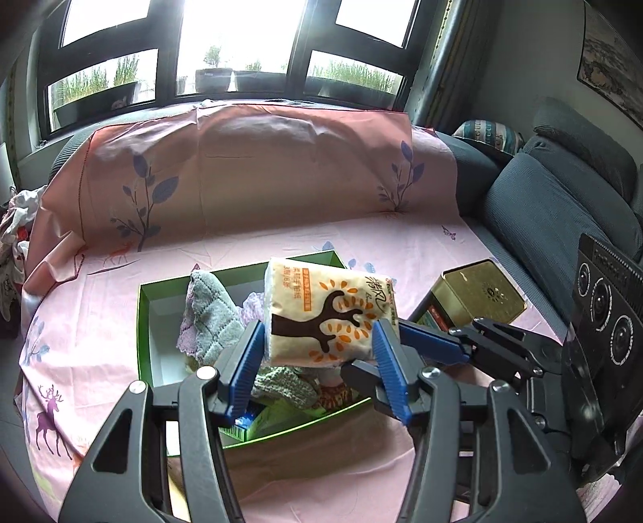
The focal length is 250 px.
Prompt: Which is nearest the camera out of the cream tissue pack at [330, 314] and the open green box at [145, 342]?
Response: the cream tissue pack

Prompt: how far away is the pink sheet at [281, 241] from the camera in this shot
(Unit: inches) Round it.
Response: approx. 18 inches

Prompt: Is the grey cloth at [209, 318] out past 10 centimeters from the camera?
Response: yes

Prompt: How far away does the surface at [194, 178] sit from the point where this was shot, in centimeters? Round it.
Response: approx. 40 centimeters

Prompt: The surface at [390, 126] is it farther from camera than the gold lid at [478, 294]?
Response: yes

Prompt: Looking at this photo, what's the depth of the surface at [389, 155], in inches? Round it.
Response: approx. 22 inches

